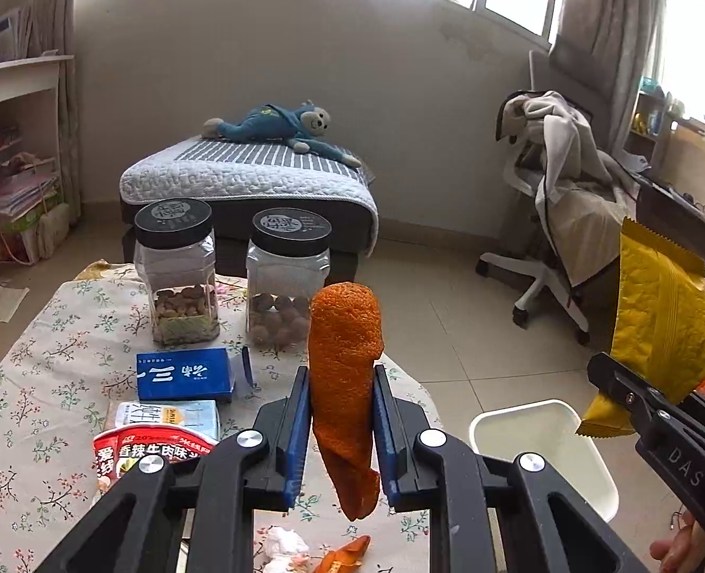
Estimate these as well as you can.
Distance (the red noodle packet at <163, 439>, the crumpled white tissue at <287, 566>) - 14.6 centimetres
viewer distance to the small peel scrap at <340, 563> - 19.6 centimetres
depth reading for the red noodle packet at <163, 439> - 21.8 centimetres
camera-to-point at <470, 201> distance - 136.1 centimetres
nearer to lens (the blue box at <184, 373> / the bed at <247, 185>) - the blue box
